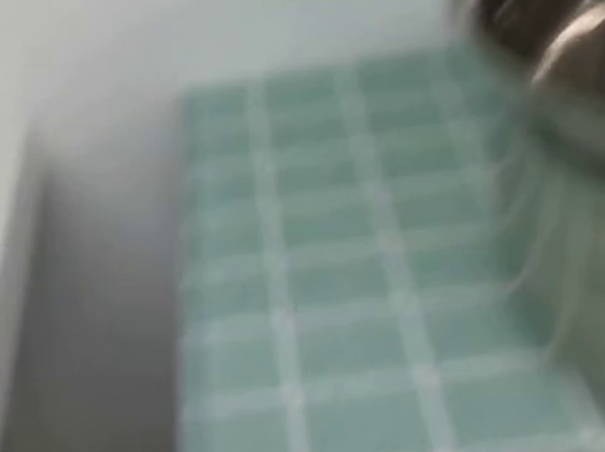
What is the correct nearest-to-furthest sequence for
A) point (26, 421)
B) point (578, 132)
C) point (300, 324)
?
point (578, 132)
point (300, 324)
point (26, 421)

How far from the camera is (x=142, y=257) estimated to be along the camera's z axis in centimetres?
67.3

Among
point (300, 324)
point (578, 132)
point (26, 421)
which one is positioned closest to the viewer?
point (578, 132)

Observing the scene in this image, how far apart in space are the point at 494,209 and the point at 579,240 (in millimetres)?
139

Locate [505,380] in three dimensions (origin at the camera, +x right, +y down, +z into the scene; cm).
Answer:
(7.2, 5.5, 40.2)

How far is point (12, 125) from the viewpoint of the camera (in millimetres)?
612

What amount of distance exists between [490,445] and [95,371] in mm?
390

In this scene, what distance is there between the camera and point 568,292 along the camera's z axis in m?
0.366

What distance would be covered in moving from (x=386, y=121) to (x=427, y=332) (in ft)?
0.514

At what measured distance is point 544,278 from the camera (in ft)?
1.242

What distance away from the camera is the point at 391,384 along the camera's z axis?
409 mm

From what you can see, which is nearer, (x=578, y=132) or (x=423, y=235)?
(x=578, y=132)

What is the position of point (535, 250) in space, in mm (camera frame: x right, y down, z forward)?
(78, 8, 377)

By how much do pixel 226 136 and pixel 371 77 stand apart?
88 millimetres

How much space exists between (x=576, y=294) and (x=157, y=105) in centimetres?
31.6

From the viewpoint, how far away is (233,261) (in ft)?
1.577

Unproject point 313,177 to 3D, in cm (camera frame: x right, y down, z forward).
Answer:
(0.5, -2.3, 52.4)

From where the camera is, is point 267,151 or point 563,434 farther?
point 267,151

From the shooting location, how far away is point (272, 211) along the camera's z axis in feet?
1.660

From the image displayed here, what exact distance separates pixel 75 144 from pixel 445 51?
0.211 m

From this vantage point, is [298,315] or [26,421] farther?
[26,421]

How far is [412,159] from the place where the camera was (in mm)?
526

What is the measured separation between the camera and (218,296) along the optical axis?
1.516 ft
